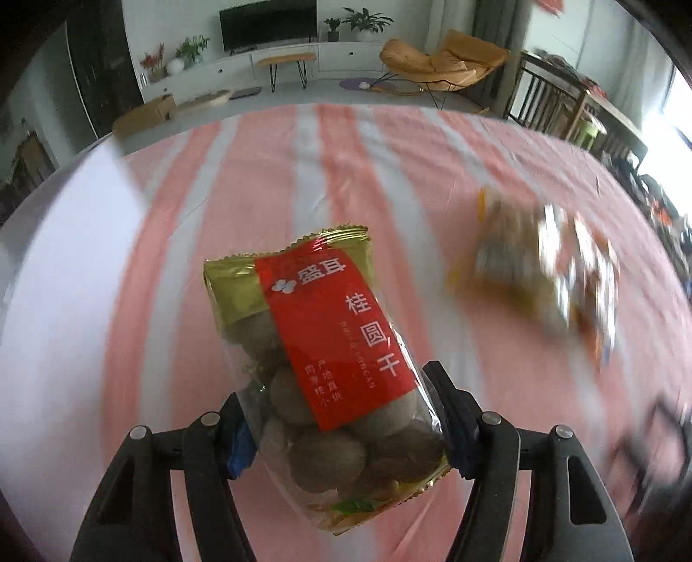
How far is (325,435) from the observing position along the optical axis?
0.222 feet

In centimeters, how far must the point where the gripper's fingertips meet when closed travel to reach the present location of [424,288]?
7.5

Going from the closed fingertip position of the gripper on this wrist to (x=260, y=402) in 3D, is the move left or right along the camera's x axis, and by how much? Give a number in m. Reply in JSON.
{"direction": "left", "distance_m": 0.027}

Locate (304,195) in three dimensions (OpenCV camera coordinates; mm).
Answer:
(-38, -86, 212)

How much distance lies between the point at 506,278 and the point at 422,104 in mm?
2028

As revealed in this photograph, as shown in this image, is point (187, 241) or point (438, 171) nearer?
point (187, 241)

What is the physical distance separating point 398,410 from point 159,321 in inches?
6.61

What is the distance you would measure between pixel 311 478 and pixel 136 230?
26.4 cm

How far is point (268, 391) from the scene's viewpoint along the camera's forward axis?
7.5cm

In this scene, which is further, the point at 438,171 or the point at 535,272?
the point at 438,171

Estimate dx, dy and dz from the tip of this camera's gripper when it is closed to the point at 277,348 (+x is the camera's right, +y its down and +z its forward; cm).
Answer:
(-2.2, -1.9, -5.3)

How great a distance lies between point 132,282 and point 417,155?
300mm

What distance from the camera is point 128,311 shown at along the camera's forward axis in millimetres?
153

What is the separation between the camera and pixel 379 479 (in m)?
0.066

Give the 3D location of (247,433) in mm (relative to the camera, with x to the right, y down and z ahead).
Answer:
(-33, 44, 74)

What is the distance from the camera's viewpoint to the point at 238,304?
0.083 m

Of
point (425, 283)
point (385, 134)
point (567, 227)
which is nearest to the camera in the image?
point (425, 283)

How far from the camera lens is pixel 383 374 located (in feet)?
0.235

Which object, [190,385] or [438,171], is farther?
[438,171]

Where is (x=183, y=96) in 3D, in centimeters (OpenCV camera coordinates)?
(-156.9, -189.7, 160.1)

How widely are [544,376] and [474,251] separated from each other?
10.8cm

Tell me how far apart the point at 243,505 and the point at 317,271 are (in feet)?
0.420

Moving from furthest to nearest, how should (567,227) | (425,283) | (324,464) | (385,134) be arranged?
(385,134) → (567,227) → (425,283) → (324,464)

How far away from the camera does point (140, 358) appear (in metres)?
0.137

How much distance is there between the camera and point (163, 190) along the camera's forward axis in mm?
224

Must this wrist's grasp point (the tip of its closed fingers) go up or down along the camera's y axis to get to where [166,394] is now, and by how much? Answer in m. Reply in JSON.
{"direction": "down", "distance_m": 0.025}

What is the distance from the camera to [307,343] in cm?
7.6
